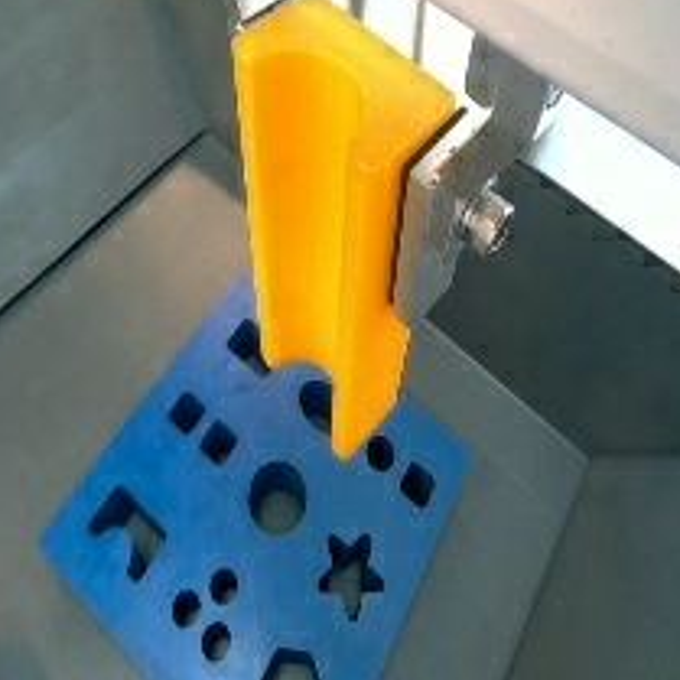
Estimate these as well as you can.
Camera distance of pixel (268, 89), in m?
around 0.127 metres
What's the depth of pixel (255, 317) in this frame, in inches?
around 17.2 inches
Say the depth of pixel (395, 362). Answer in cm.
around 16.5 centimetres
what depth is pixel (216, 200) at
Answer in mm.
around 553 millimetres
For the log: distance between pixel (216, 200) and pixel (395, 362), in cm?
around 43.5 centimetres
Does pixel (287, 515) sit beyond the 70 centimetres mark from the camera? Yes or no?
no
